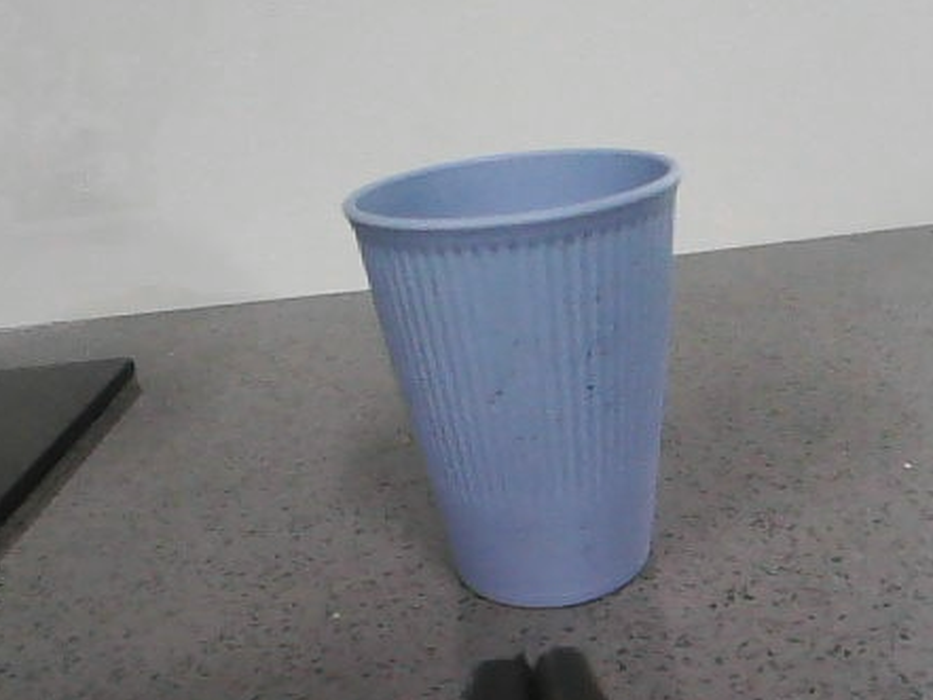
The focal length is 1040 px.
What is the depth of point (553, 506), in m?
0.257
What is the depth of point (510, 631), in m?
0.269
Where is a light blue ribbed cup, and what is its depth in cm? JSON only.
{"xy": [521, 267], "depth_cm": 22.4}
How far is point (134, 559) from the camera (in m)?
0.326
